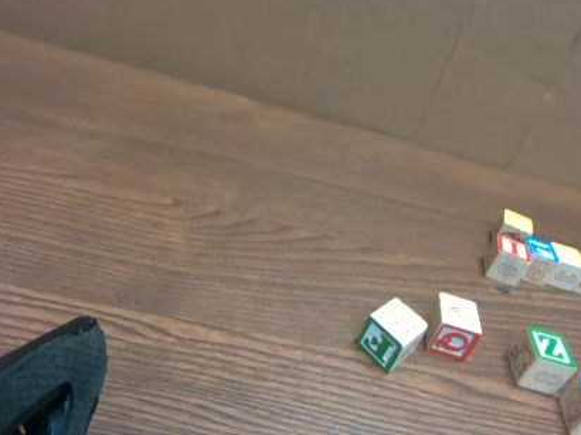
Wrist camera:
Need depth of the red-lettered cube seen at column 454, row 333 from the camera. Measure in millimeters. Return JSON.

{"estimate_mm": 315}

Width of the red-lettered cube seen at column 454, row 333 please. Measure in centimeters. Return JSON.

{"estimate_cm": 3.4}

